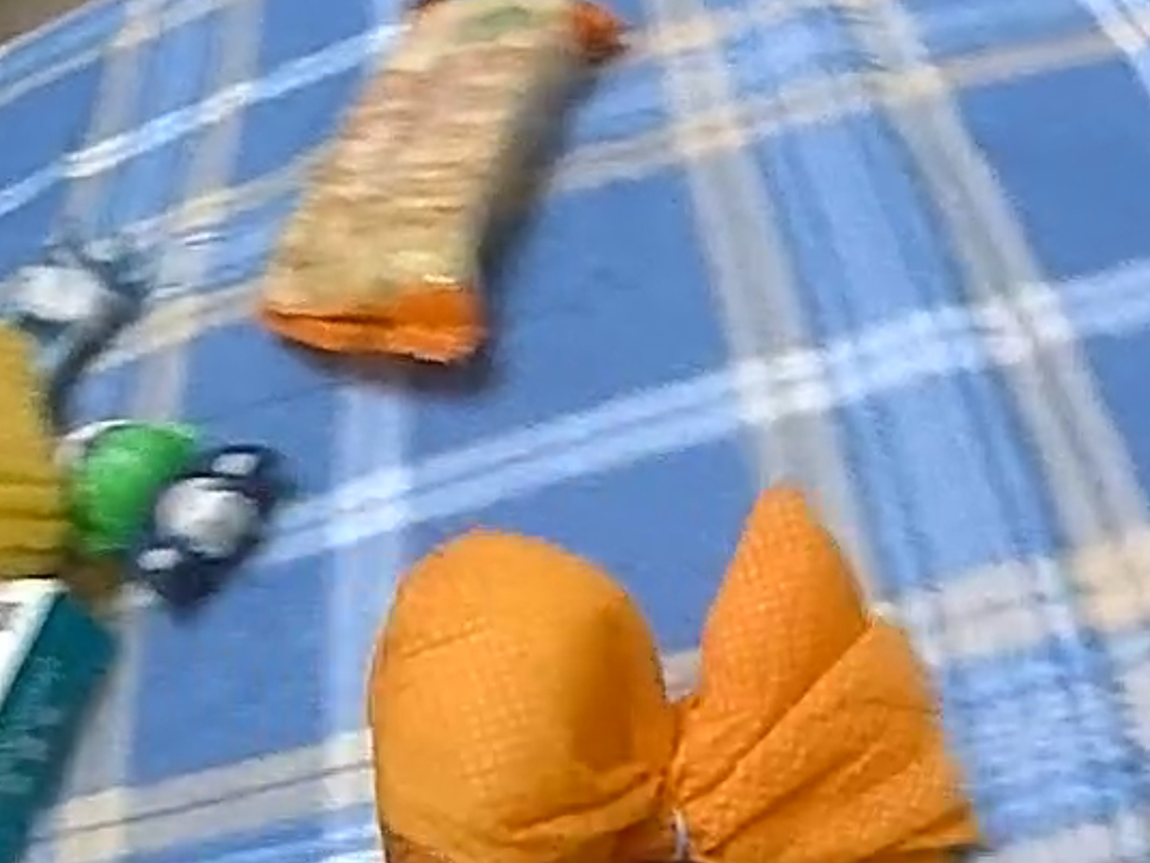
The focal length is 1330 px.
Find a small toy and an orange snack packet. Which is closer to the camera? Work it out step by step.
Small toy: at (214, 508), depth: about 20.8 cm
Orange snack packet: at (429, 160), depth: about 23.0 cm
Comparison: 20.8 < 23.0
Closer to the camera: small toy
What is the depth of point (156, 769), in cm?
19.8
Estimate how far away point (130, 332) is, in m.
0.27
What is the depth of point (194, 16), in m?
0.36
